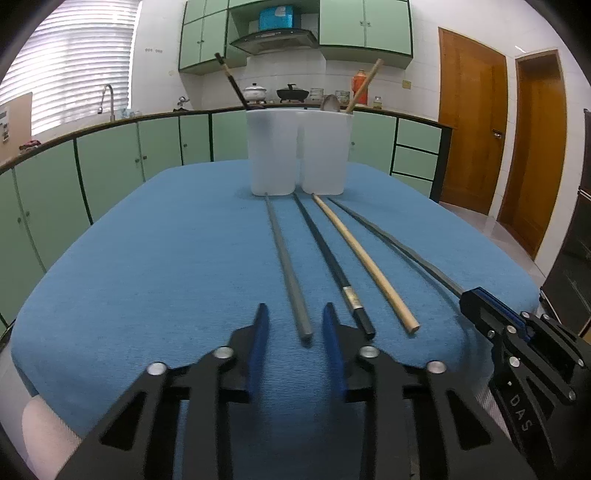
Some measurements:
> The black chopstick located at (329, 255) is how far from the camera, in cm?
About 18.6 centimeters.
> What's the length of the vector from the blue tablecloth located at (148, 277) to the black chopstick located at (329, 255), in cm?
About 15.2 centimeters.
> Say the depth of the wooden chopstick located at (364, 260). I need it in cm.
About 18.2 centimeters.
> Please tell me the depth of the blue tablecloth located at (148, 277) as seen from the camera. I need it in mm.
About 155 millimeters.
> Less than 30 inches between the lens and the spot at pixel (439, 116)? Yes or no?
No.
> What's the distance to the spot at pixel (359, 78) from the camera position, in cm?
About 135.9 centimeters.
